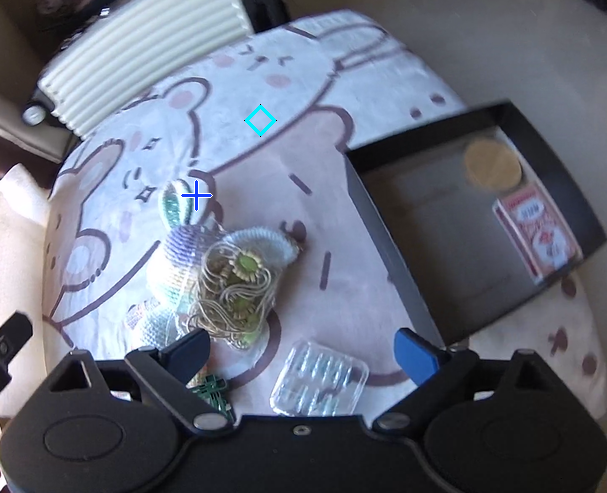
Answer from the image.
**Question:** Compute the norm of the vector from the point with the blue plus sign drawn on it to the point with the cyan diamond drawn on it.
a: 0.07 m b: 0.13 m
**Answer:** b: 0.13 m

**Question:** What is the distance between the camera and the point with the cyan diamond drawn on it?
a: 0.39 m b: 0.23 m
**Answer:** a: 0.39 m

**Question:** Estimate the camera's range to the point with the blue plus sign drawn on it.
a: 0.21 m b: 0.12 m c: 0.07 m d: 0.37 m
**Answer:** d: 0.37 m

